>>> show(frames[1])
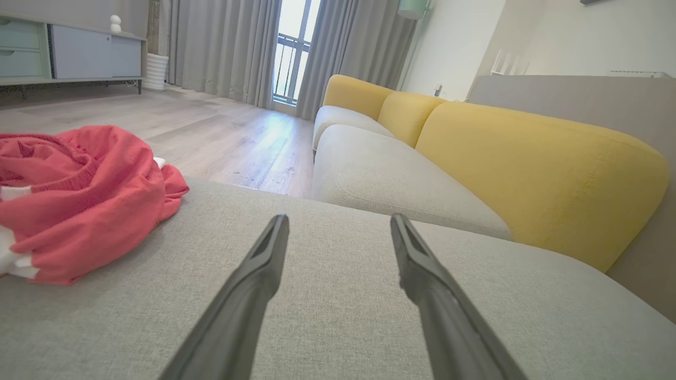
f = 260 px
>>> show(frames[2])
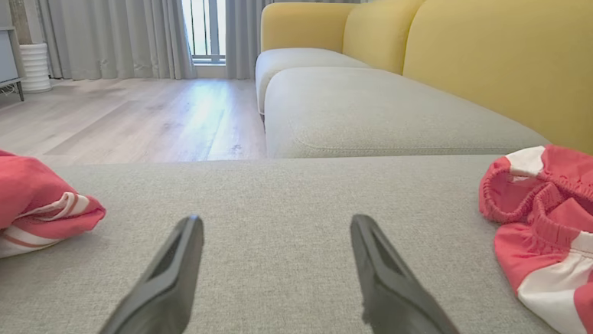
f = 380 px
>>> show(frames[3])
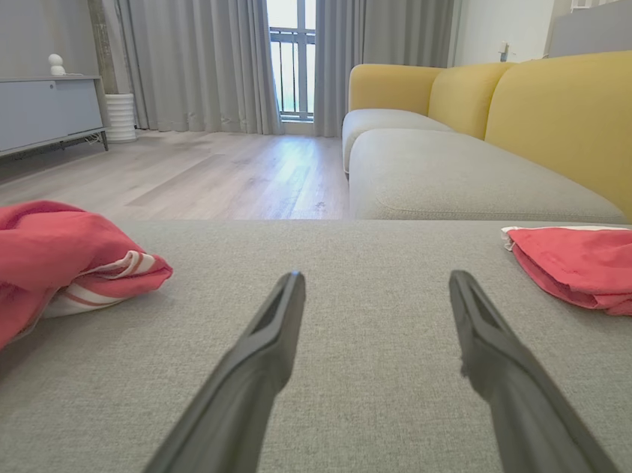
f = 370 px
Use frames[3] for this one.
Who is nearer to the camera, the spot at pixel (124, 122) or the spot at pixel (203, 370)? The spot at pixel (203, 370)
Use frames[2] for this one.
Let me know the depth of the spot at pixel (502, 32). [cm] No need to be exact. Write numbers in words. One hundred six centimetres
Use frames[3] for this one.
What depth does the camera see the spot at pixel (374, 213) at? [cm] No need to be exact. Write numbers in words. Seventy-two centimetres
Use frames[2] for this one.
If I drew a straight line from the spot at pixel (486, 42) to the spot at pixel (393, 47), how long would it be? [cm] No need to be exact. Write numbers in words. Seventy-three centimetres
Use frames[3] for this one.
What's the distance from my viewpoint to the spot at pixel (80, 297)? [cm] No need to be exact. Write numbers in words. Thirty centimetres
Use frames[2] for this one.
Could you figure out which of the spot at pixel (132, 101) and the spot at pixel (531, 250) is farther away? The spot at pixel (132, 101)
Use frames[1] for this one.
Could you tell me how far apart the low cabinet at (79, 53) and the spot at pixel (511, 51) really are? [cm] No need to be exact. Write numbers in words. Two hundred ninety-one centimetres
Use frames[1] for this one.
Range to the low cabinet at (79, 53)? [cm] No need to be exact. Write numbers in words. One hundred sixty-four centimetres
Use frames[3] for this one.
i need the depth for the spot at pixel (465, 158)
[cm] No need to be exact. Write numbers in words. Ninety-eight centimetres
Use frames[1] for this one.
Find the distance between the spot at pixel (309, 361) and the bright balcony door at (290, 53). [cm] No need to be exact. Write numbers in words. Three hundred ninety-three centimetres
